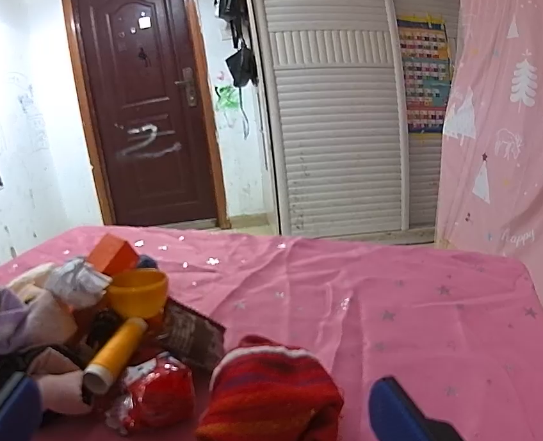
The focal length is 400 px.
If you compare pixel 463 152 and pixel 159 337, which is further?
pixel 463 152

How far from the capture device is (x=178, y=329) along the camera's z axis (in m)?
0.221

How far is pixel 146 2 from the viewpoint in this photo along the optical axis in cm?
232.0

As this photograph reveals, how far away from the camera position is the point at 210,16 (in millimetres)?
2349

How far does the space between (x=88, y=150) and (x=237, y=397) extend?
8.999 ft

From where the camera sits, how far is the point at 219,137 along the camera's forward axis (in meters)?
2.607

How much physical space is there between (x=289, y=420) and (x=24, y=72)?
2757 millimetres

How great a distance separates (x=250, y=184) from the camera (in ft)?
8.935

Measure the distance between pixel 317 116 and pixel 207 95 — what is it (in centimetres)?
86.1

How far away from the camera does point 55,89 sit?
2342 millimetres

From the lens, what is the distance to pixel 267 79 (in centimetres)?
194.9

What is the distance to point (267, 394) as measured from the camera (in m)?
0.148

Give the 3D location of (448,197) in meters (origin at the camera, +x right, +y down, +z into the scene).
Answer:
(0.773, -0.118, 1.596)

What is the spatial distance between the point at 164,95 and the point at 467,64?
1915 mm

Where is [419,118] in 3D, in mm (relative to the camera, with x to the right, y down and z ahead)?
(864, -598, 2119)

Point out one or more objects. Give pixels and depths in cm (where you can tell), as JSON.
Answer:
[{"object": "orange thread spool", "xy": [118, 349]}, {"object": "orange box", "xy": [118, 253], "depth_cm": 25.5}, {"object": "orange bowl", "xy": [140, 292], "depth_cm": 22.5}, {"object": "rolled red sock", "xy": [271, 424], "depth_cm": 14.0}, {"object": "red Hello Kitty wrapper", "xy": [159, 399], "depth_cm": 16.4}, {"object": "crumpled foil ball", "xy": [82, 279], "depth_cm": 21.8}]

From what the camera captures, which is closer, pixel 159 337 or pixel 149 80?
pixel 159 337

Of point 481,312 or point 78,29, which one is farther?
point 78,29
